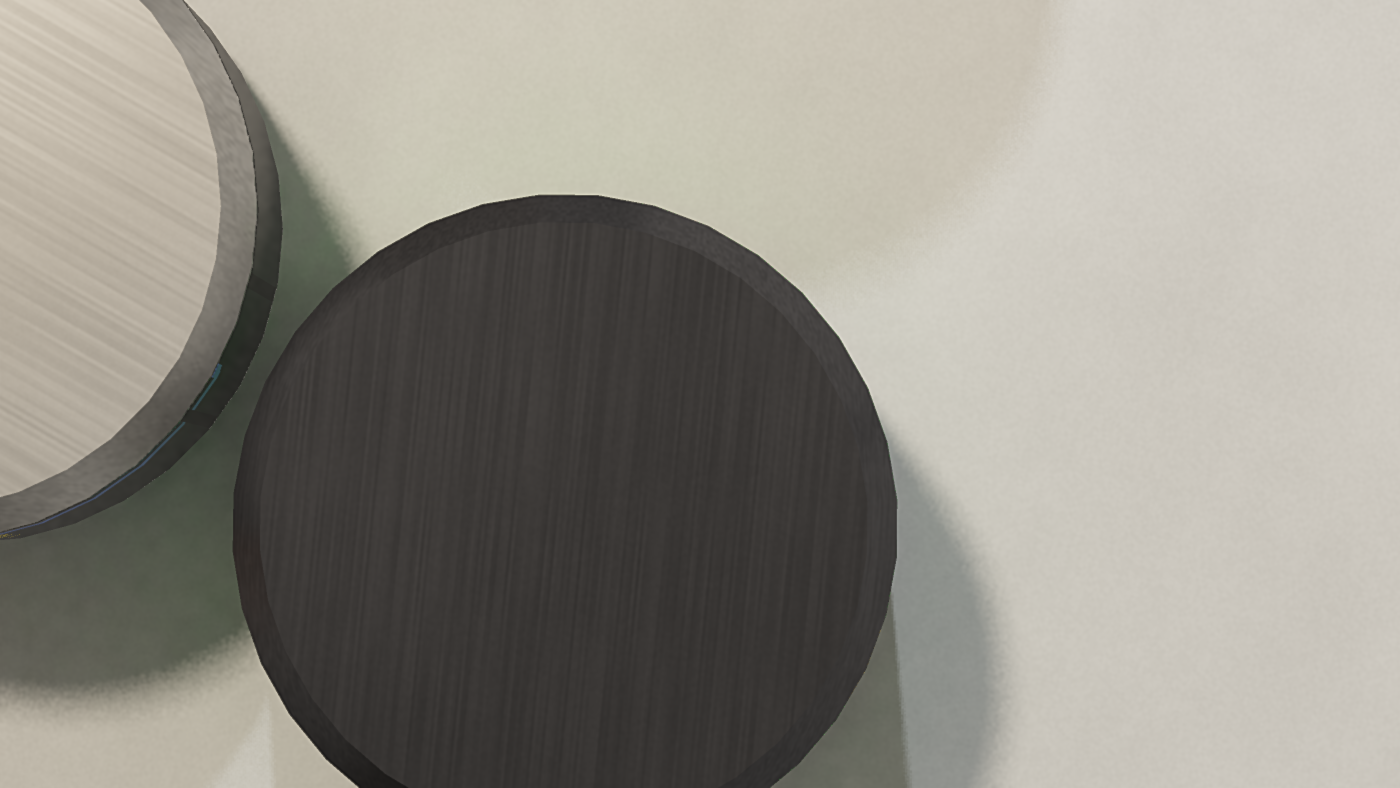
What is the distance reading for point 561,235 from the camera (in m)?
0.416

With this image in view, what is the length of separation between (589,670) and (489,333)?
0.146 feet

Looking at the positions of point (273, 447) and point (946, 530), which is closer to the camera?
point (273, 447)

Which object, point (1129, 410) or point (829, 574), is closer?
point (829, 574)

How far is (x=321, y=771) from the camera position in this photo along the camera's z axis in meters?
0.448

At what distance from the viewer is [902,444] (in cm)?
45.0

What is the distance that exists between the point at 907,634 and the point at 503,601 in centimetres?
6.4

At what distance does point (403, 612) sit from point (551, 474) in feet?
0.084

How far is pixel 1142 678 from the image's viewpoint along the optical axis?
44.9cm

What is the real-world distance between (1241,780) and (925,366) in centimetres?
7.1

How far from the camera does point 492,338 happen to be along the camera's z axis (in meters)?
0.415

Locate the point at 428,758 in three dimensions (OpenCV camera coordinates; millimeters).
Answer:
(-34, 46, 413)

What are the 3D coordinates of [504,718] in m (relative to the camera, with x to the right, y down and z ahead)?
(-0.025, 0.041, 0.413)

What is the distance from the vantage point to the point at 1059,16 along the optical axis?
45.3 cm

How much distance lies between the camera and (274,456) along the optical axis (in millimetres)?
415

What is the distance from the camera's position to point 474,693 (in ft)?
1.356
